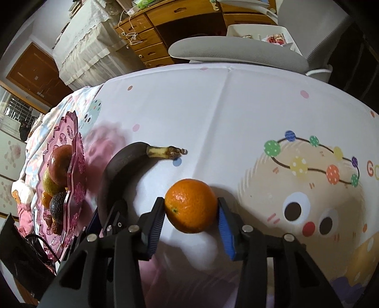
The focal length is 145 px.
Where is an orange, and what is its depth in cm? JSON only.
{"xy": [190, 205], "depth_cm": 9.9}
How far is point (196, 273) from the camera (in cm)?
11.4
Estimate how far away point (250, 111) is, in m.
0.14
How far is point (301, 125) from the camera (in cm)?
11.8
